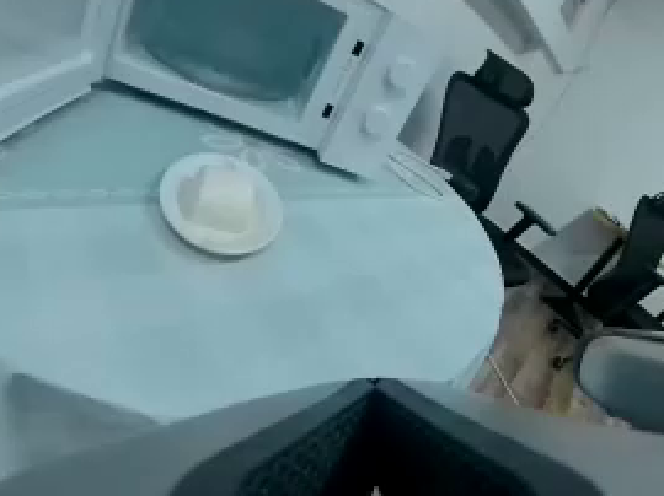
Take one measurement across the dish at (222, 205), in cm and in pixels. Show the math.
Actual span ≈ 12.5 cm
Edge pixels: (163, 181), (280, 228)
Span in the image = √((280 − 163)² + (228 − 181)²) = 126 px
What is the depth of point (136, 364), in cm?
19.5
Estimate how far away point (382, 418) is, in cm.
10.1
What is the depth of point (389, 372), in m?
0.293
